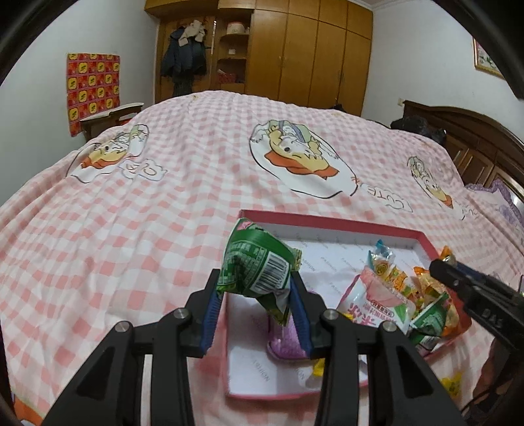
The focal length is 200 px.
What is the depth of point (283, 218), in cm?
22.4
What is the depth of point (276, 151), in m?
0.44
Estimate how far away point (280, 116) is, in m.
0.56
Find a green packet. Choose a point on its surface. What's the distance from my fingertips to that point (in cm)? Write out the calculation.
Where the fingertips would meet: at (252, 276), depth ≈ 13.1 cm
Green packet: at (259, 263), depth ≈ 10.4 cm
Forward = object depth - fingertip depth = 10.4 - 13.1 = -2.7 cm
Right of the fingertips ≈ 0.4 cm
Down from the fingertips ≈ -1.4 cm
Distance = √(forward² + right² + down²) = √((-2.7)² + 0.4² + (-1.4)²) = 3.1 cm
